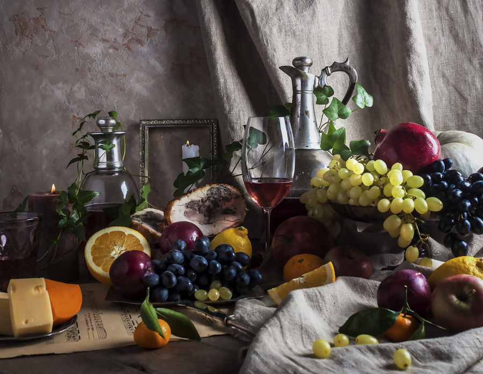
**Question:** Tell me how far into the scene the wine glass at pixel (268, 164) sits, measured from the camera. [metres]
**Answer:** Close to 0.973 m.

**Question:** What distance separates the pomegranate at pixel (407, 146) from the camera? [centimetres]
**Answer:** Looks like 96.0 cm.

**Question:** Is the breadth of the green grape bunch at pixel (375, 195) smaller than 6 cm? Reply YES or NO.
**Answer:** NO

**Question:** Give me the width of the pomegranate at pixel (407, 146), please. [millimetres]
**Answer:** I'd say 94 mm.

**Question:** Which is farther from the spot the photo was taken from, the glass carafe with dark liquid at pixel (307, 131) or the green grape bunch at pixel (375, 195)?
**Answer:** It's the glass carafe with dark liquid.

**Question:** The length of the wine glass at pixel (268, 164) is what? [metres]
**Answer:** That's around 0.198 m.

